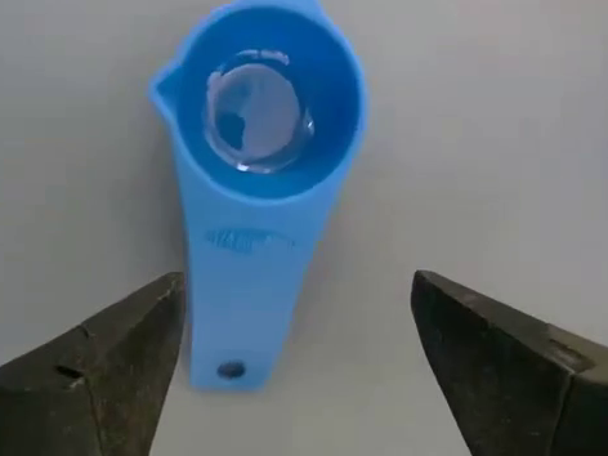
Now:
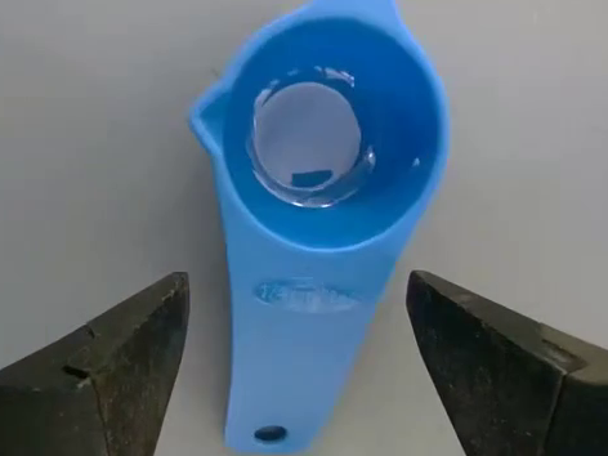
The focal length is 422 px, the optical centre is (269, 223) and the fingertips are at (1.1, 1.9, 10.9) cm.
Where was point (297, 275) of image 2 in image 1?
[244, 223]
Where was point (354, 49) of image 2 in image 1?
[285, 33]
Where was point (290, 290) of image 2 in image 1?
[238, 235]
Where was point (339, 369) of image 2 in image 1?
[285, 300]
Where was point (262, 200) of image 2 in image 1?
[213, 162]
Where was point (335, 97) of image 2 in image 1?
[277, 77]
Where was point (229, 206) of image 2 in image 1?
[183, 164]
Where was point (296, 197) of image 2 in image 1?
[248, 160]
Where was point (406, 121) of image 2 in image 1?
[332, 92]
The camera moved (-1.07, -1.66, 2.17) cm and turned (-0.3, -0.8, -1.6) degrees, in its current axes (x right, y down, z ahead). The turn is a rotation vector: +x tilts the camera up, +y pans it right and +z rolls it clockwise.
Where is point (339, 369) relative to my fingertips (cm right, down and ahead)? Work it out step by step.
Match in image 1: (285, 300)
Lens distortion: small
With the camera's turn undone = (285, 300) rotated by (0.3, 0.8, 1.6) degrees = (289, 298)
Parallax in y = 298 − 369 = -71 px
Pixels from centre = 298 − 223 = 75 px
Depth = (focal length × move down − pixels from centre × move ahead) / parallax = (422 × (-1.66) − 75 × 2.17) / (-71) = (-700.52 − 162.75) / (-71) = -863.27 / (-71) = 12.2 cm
Right of the camera = (x − centre x) × depth / focal length = (339 − 269) × 12.2 / 422 = 2.0 cm
Down from the camera = (y − centre y) × depth / focal length = (369 − 223) × 12.2 / 422 = 4.2 cm
From the fingertips = (right, down, depth) − fingertips = (2.0, 4.2, 12.2) − (1.1, 1.9, 10.9) = (0.9, 2.3, 1.3) cm
Between the fingers? no
